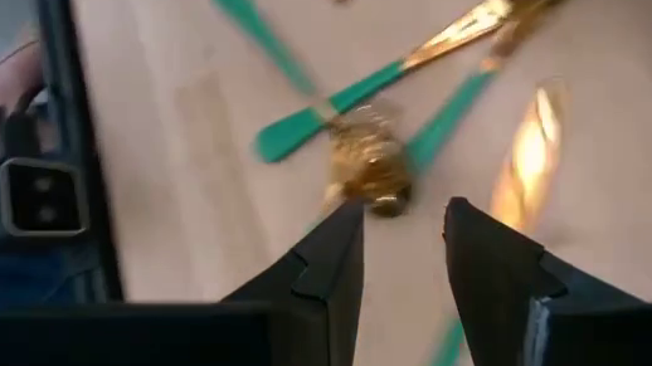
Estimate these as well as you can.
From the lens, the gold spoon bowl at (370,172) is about 9 inches away.
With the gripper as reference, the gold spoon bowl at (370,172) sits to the left.
